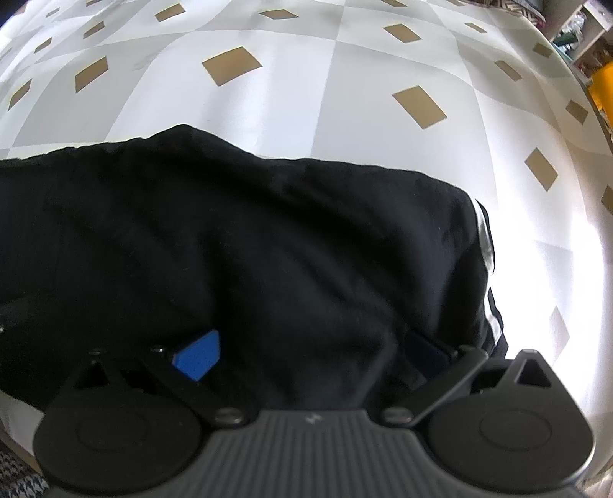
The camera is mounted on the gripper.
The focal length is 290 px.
Operator: The spot at column 230, row 161 is how far from the camera?
Robot: 5.5 inches.
Operator: Distance, the spot at column 227, row 122 to the spot at column 258, row 143?
Robot: 1.3 inches.
Operator: Would you say the spot at column 433, row 182 sits under 12 inches away from the camera?
Robot: Yes.
Operator: The spot at column 133, row 235 and the spot at column 227, row 122: which one is nearer to the camera?
Robot: The spot at column 133, row 235.
